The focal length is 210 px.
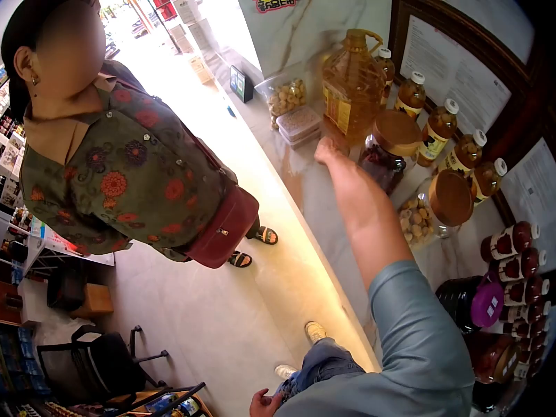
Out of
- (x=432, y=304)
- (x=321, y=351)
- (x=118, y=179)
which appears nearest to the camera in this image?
(x=432, y=304)

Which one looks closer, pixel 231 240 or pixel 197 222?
pixel 197 222

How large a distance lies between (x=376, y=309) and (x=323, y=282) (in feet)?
3.71

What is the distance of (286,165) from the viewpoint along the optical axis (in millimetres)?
622

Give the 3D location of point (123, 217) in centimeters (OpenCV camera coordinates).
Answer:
(-29.7, 1.9, 33.4)

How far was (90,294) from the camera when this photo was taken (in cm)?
107.5

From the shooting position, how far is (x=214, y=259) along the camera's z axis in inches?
24.60

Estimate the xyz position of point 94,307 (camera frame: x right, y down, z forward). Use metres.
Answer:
(-1.346, 0.776, 1.034)

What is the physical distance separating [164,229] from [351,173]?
16.56 inches

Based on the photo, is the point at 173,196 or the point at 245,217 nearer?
the point at 173,196

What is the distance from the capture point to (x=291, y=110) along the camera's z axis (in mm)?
585

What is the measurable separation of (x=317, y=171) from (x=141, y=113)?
1.527 ft

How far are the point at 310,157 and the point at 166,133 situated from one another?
411mm

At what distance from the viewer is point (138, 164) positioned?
0.31 meters

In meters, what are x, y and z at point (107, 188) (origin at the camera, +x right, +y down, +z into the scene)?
(-0.290, -0.033, 0.282)

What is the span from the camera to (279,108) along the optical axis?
0.58 metres

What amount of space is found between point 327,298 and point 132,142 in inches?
50.43

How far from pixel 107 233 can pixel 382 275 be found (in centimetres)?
53.4

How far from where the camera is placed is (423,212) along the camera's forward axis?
406mm

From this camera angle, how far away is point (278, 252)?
4.351 feet

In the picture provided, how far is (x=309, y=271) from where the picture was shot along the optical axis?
1276mm

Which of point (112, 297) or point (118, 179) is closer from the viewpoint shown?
point (118, 179)

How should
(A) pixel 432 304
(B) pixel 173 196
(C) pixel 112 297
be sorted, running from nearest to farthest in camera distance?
(A) pixel 432 304 → (B) pixel 173 196 → (C) pixel 112 297
